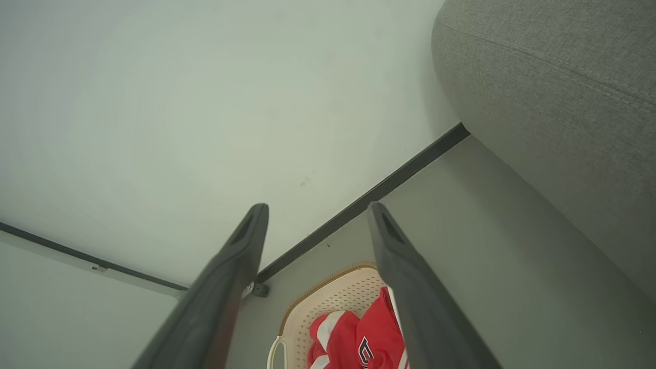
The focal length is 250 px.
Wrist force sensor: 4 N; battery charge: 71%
Operator: distance between the surface at column 323, row 248 and the basket at column 333, row 294? Reply in plain English.
Robot: Roughly 259mm in a straight line.
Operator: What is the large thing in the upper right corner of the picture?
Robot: It is a rounded grey object covered in woven fabric, which looks like part of a sofa or other padded furniture.
Operator: So which is further, the surface at column 440, row 25 or the surface at column 104, row 74? Reply in plain English.
Robot: It would be the surface at column 104, row 74.
Operator: How much distance separates the camera from the basket at column 333, row 294? Reply in plain English.
Robot: Approximately 538mm.
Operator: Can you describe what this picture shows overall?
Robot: A tilted view shows a pale wall with a dark skirting strip meeting a grey floor, with a large grey fabric-covered object on the right. Two dark gripper fingers reach up from the bottom, and near them is a cream basket with red and white cloth in it.
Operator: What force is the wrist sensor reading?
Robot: 4 N
